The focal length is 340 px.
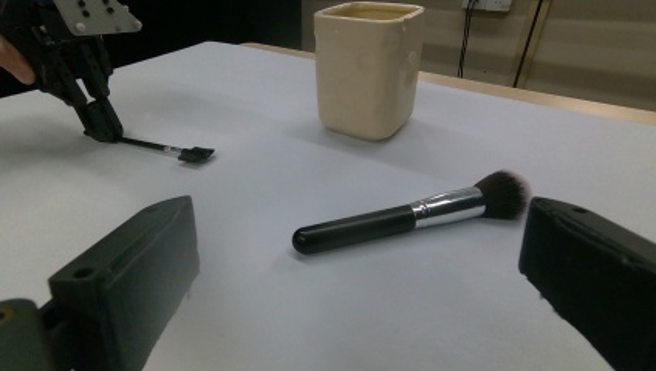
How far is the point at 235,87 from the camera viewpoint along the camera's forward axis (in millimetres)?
452

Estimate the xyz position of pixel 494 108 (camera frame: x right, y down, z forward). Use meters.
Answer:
(0.188, -0.086, 0.375)

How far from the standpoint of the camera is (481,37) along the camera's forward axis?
130.9 centimetres

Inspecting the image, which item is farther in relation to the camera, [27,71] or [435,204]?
[27,71]

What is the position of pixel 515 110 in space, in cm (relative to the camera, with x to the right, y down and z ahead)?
(21.0, -8.4, 37.0)

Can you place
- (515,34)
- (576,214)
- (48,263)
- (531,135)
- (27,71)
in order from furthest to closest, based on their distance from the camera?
(515,34) > (531,135) > (27,71) > (48,263) > (576,214)

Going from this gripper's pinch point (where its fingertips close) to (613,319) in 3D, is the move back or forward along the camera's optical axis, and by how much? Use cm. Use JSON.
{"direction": "back", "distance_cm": 4.7}

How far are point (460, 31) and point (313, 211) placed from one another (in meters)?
1.372

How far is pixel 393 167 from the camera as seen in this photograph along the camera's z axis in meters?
0.288

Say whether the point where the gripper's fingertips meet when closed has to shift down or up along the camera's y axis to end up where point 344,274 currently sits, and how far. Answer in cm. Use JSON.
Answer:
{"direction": "down", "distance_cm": 4.5}

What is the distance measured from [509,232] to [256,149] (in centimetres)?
22.2

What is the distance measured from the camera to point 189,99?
16.70 inches

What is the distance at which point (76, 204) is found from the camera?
261mm

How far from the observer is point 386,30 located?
0.256m

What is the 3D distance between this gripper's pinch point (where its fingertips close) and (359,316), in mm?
90

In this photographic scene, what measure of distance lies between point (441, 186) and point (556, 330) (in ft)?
0.405

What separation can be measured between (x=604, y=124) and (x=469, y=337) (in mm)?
303

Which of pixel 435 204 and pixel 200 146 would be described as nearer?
pixel 435 204

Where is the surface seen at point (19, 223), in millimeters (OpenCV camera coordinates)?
(-226, 28, 245)

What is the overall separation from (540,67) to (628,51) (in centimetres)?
24.6

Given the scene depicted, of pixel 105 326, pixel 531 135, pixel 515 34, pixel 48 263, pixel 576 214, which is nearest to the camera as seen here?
pixel 105 326

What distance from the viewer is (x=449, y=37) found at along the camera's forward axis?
4.487 ft

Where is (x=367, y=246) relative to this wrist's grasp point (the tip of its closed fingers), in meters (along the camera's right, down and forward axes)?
(0.017, 0.031, 0.105)

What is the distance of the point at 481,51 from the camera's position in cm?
133.6

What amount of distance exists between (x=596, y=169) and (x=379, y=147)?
0.587 ft

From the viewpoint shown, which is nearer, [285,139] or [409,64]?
[409,64]

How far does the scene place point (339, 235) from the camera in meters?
0.211
